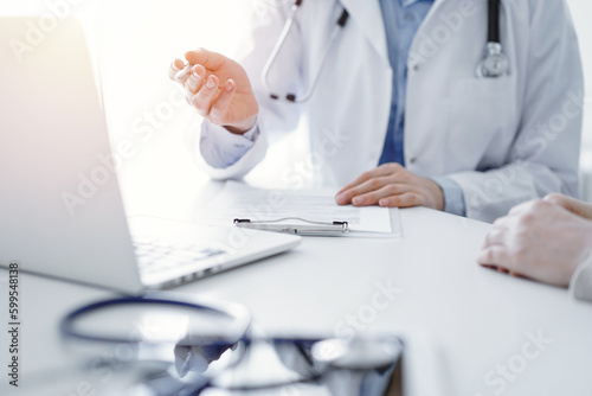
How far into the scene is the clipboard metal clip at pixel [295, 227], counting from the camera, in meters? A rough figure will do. approx. 0.86 meters
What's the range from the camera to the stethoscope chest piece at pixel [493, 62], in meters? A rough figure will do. approx. 1.25 meters
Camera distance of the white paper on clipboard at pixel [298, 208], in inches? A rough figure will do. approx. 37 inches
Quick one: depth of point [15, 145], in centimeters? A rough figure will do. approx. 68 centimeters
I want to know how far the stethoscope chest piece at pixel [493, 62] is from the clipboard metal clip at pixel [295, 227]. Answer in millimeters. approx. 526 millimeters
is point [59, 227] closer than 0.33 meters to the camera no
